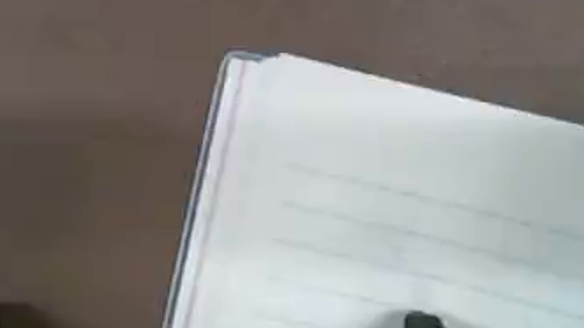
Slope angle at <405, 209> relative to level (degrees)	2
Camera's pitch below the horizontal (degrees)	84
